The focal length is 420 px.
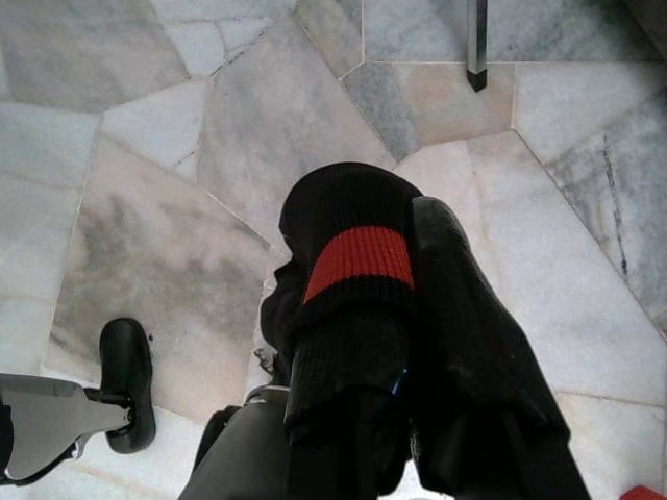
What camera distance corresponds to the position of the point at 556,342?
636 mm

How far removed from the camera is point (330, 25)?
68.9cm

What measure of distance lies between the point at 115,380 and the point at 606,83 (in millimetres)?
871

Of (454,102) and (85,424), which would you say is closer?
(85,424)

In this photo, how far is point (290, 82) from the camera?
0.676m

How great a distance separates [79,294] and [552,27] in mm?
856

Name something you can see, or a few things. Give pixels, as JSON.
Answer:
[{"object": "black-and-red cloth", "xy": [354, 261]}]

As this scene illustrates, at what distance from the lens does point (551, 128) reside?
674mm

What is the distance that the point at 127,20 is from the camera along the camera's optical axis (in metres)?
0.688

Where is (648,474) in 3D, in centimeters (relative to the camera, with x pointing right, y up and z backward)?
(44.7, -33.7, -61.5)

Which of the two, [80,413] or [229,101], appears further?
[229,101]

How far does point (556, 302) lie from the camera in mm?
643

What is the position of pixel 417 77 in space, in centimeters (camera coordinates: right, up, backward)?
(12.7, 26.2, -67.9)

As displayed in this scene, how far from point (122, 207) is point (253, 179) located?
207 millimetres

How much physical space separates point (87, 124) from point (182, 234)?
238 millimetres

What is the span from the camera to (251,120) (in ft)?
2.193

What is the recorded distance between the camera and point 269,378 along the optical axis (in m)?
0.622
